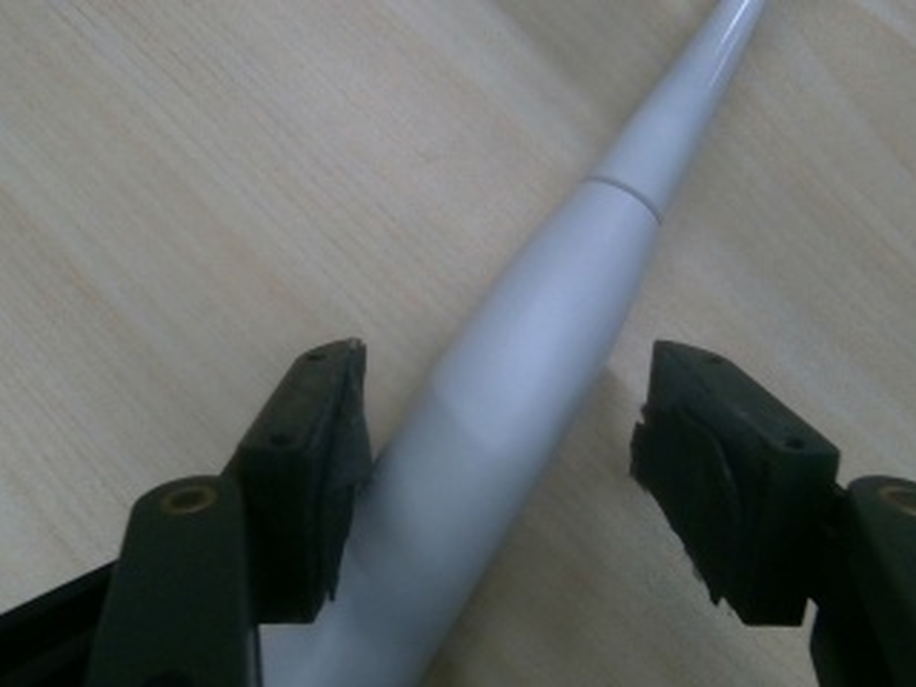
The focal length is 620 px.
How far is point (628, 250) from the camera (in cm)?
11.6
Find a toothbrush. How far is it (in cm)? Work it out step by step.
Location: (465, 462)
Edge pixels: (473, 314), (588, 389)
Apparent size = √((588 - 473)² + (389 - 314)²) = 137 px
Real size ≈ 2.5 cm
Depth = focal length · real size / apparent size = 620 · 2.5 / 137 = 11.3 cm
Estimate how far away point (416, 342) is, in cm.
12.2
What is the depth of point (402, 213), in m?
0.125
